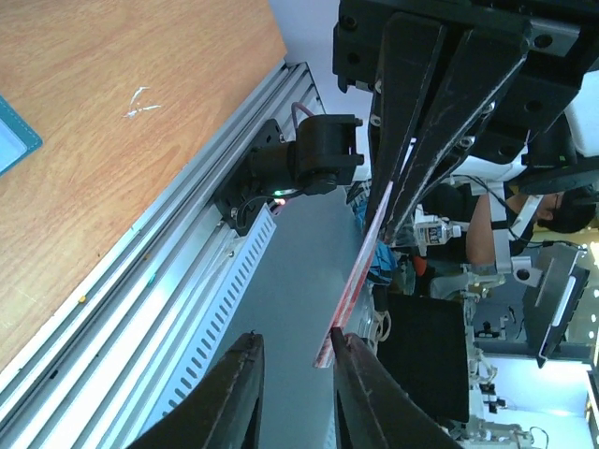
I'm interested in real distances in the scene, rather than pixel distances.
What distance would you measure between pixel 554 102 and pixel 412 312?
149.9cm

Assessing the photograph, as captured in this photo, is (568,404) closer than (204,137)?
No

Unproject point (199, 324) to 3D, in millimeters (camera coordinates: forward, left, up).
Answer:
(386, 102, -108)

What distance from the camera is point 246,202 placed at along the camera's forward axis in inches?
18.23

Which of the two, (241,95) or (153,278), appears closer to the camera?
(153,278)

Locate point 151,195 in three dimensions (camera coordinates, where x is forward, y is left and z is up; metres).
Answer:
(0.352, 0.140, 0.026)

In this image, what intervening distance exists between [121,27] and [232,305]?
12.19 inches

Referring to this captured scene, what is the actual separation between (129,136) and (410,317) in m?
1.42

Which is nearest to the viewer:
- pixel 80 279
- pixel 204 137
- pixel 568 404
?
pixel 80 279

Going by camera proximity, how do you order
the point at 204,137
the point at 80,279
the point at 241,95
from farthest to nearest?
1. the point at 241,95
2. the point at 204,137
3. the point at 80,279

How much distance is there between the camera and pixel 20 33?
26.0cm

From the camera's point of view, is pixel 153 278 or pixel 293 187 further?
pixel 293 187

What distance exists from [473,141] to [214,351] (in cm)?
34.5

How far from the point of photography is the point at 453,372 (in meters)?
1.33

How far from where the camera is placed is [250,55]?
0.53 m

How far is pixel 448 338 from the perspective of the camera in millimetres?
1428

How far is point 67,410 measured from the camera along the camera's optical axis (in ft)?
0.86

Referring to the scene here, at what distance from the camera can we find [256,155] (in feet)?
1.58

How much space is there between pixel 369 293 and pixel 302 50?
22.18 inches

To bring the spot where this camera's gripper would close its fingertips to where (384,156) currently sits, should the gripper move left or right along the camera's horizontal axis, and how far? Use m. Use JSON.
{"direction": "right", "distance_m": 0.030}

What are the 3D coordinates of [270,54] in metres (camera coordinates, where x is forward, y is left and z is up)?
(0.591, 0.041, 0.271)

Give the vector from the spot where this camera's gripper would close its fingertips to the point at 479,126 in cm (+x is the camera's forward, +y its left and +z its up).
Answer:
(5.1, -7.3, 7.2)

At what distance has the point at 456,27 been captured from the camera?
0.13 m

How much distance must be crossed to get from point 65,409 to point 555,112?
0.35m

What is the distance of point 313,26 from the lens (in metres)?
0.65

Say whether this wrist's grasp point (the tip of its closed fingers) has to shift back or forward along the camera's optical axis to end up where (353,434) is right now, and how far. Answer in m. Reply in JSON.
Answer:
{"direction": "back", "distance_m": 0.022}

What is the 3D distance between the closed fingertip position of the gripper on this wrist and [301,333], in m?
0.51
